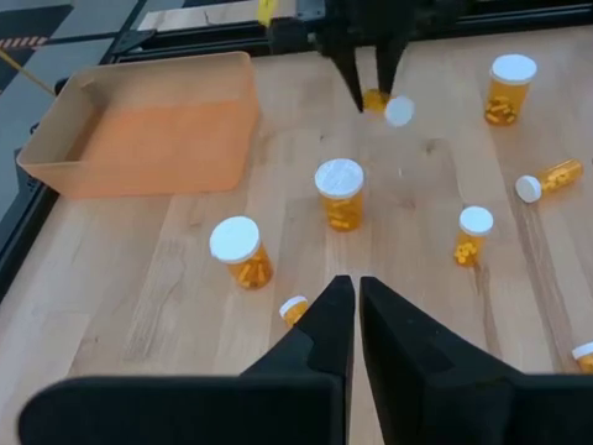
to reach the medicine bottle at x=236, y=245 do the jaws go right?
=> no
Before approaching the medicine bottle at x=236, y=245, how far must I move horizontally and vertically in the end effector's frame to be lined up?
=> 3.3 in to the left / 3.0 in down
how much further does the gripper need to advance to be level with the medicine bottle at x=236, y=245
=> approximately 8.6 in
